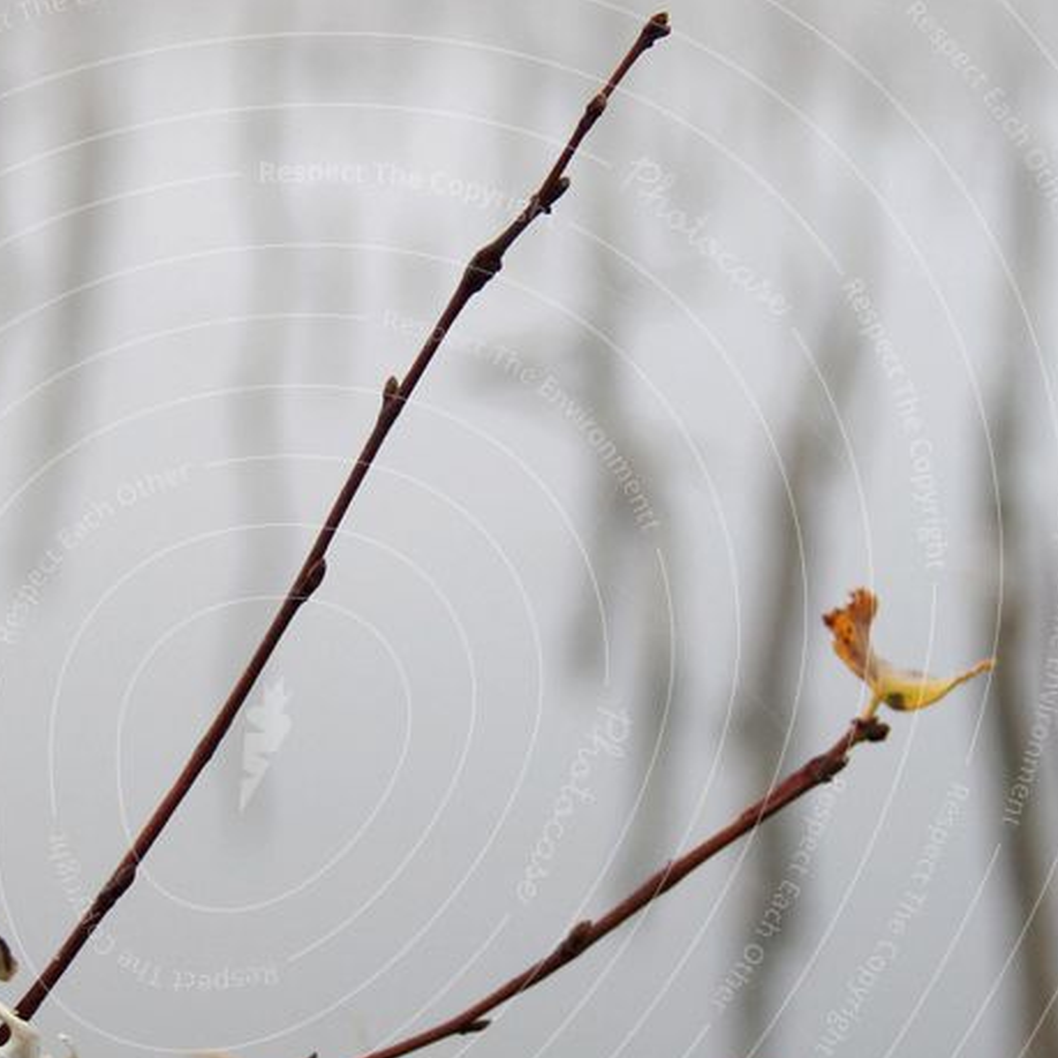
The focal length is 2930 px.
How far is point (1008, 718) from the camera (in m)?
0.55
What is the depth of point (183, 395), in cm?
53.9
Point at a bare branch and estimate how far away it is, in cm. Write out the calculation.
Location: (335, 519)
Endpoints: (31, 1017), (660, 14)
Size in pixels = √((660 − 31)² + (1017 − 14)²) = 1184 px
Physical size ≈ 18.2 cm
Distance = focal length × physical size / size in pixels = 2930 × 18.2 / 1184 = 45.0 cm
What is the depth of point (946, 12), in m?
0.55
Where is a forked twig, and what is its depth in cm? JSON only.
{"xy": [49, 973], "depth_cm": 43.7}
